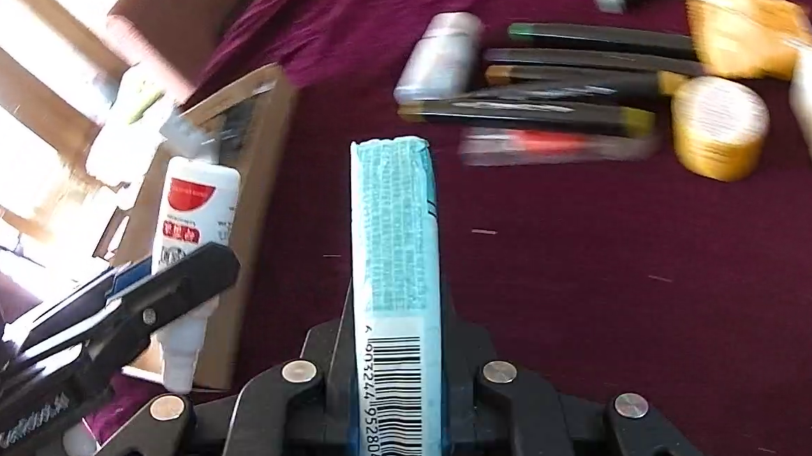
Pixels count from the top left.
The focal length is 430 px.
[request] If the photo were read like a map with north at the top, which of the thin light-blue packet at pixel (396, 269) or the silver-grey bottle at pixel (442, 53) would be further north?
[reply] the silver-grey bottle
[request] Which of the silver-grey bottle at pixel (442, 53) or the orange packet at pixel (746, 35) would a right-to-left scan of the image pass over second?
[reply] the silver-grey bottle
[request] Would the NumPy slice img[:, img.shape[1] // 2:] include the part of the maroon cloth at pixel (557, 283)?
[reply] yes
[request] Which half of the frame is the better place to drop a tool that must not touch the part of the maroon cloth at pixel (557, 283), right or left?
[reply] left
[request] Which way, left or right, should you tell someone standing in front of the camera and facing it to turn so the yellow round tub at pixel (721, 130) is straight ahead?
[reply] left
